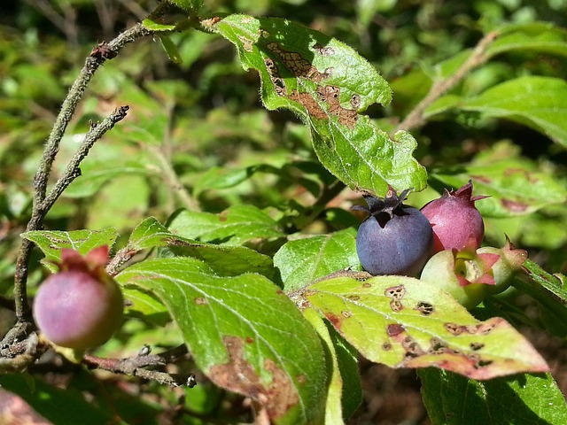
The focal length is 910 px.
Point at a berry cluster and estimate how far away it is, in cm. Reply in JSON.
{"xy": [436, 244], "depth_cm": 11.1}
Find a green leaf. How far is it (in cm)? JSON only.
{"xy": [420, 328], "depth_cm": 9.8}
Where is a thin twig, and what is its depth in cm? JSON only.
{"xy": [51, 154], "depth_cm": 11.2}
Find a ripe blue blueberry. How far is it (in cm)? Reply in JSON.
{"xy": [393, 236], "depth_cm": 10.6}
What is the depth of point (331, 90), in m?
0.118
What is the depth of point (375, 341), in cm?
9.8
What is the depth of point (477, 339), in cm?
9.5
